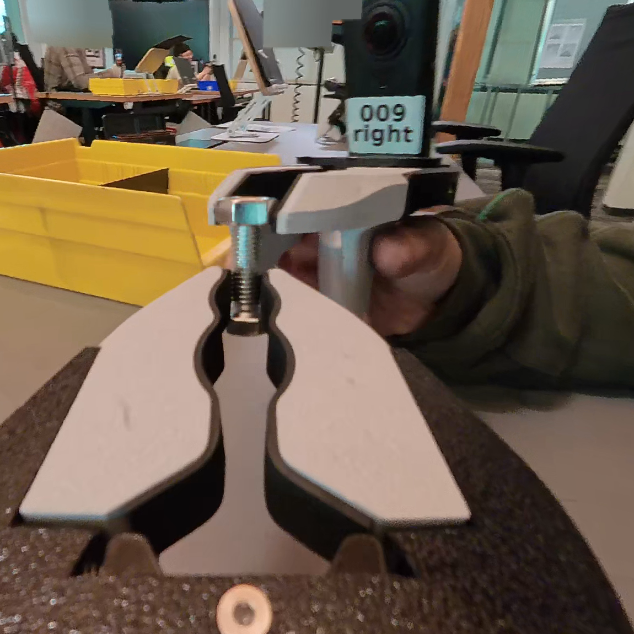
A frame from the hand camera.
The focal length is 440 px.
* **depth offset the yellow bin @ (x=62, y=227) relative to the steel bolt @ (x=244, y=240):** 0.210 m
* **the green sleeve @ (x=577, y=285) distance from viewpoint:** 0.295 m
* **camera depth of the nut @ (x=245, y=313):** 0.130 m
